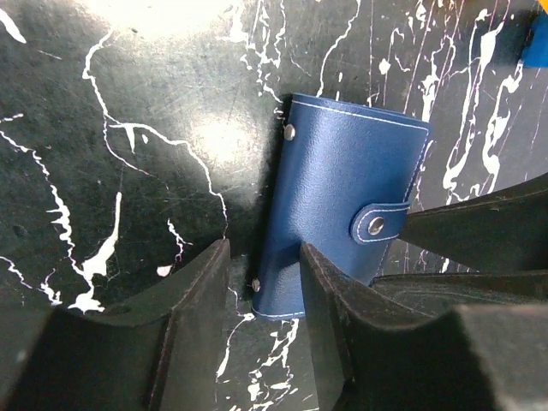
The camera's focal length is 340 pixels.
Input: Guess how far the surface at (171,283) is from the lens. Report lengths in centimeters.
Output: 9.3 centimeters
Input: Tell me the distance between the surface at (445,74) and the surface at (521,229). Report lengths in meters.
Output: 0.089 meters
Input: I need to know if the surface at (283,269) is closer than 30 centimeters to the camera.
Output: yes
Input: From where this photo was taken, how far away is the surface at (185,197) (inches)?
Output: 5.2 inches
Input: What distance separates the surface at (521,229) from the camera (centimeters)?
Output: 16.6 centimeters
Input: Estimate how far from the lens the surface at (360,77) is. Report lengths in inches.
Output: 6.0 inches
